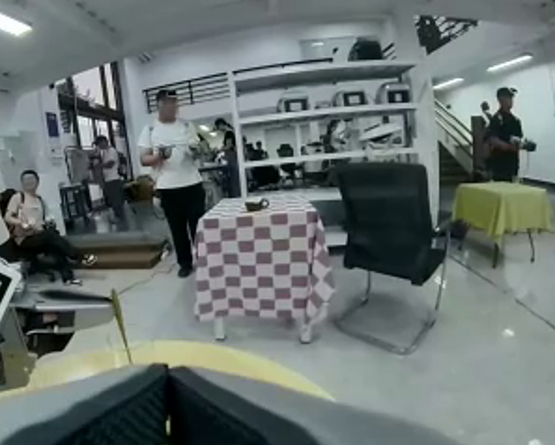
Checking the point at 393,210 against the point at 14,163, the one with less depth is the point at 393,210.
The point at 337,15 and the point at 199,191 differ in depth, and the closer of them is the point at 199,191.
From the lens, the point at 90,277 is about 258 centimetres away.
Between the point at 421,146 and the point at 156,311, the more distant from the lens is the point at 421,146.
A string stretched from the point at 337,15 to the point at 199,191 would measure 278 centimetres.
